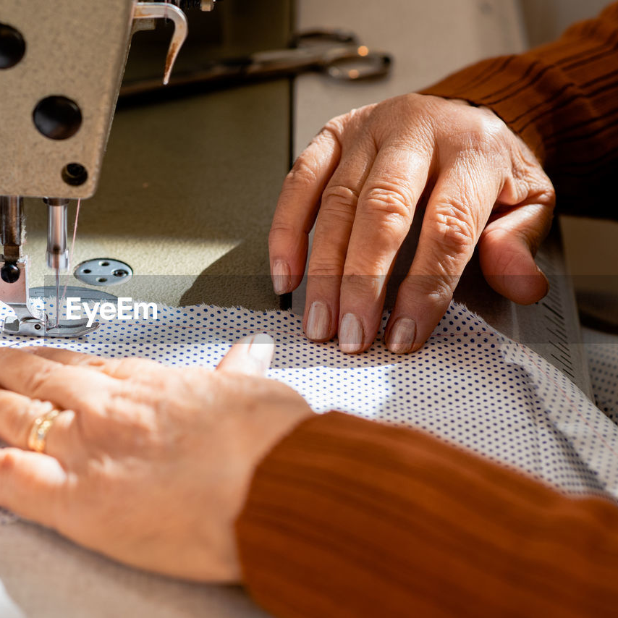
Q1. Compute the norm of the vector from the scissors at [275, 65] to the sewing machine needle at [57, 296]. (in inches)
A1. About 12.7 inches.

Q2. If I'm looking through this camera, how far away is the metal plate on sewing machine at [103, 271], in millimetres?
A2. About 672 millimetres.

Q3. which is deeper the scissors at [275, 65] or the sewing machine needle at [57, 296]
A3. The scissors.

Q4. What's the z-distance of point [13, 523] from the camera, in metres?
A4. About 0.521 metres.

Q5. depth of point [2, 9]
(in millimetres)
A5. About 521 millimetres.

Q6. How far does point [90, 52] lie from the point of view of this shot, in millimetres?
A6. About 532 millimetres.

